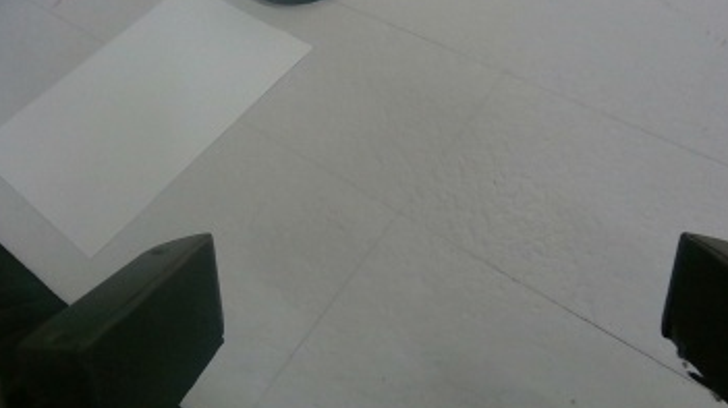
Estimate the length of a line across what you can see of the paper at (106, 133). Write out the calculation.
True size ≈ 14.3 cm
Opposite edges: (34, 203), (234, 11)
Size in pixels = sqrt((234 - 34)^2 + (203 - 11)^2) = 277 px
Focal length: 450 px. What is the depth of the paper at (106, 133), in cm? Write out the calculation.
Distance = focal length * true size / size in pixels = 450 * 14.3 / 277 = 23.2 cm
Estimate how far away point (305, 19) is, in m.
0.249
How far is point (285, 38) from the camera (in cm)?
24.4
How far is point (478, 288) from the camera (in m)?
0.174
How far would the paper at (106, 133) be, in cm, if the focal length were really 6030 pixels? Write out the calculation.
Distance = focal length * true size / size in pixels = 6030 * 14.3 / 277 = 311.3 cm
